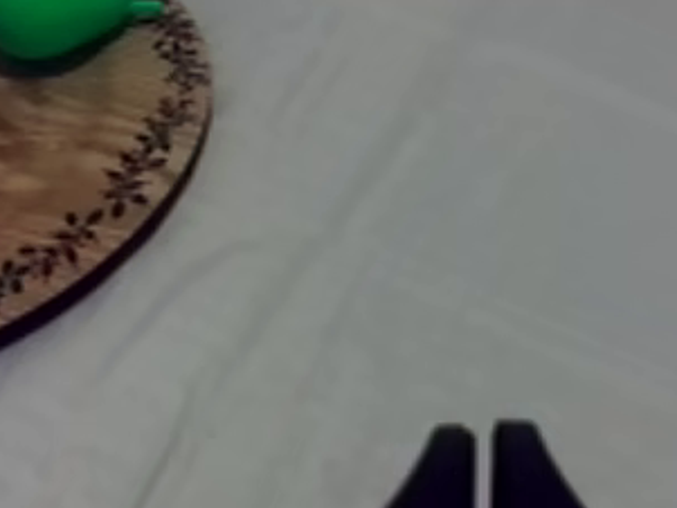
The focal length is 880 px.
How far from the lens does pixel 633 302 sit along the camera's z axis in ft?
1.162

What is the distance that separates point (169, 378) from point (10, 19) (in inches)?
8.27

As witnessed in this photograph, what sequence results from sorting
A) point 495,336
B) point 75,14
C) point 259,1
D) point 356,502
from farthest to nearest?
point 259,1 > point 75,14 > point 495,336 > point 356,502

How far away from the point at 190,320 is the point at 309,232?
67mm

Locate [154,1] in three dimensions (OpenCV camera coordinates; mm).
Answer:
(-103, -135, 453)

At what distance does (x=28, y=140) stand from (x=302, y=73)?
0.142 metres

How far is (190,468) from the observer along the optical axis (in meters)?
0.288

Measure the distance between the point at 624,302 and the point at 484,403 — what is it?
8.4 cm

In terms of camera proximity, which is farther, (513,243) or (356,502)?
(513,243)

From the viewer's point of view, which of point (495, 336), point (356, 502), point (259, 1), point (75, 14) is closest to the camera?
point (356, 502)

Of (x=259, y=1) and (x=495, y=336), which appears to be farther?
(x=259, y=1)

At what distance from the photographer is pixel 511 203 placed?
390 mm

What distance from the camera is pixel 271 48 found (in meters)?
0.453

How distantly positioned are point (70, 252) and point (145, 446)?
8.8cm

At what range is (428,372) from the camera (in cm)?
32.2

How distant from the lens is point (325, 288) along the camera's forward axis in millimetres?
346

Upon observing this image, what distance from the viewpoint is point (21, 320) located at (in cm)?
31.3

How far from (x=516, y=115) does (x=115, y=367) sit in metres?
0.238

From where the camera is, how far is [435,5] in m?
0.495

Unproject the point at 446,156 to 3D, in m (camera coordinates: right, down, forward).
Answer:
(0.050, -0.046, 0.405)

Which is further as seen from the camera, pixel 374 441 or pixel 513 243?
pixel 513 243

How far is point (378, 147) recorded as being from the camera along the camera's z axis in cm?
40.6

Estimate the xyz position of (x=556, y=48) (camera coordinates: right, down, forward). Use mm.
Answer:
(122, -119, 479)
